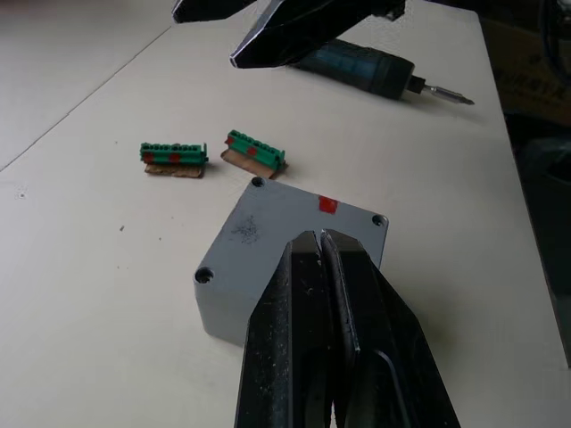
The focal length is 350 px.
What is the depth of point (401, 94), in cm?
35.1
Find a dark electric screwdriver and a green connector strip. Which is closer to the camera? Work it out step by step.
Dark electric screwdriver: at (381, 73), depth: about 33.7 cm
Green connector strip: at (244, 144), depth: about 27.0 cm
Compare the depths: 27.0 < 33.7
Answer: green connector strip
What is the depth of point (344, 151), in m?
0.302
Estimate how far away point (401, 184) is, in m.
0.283
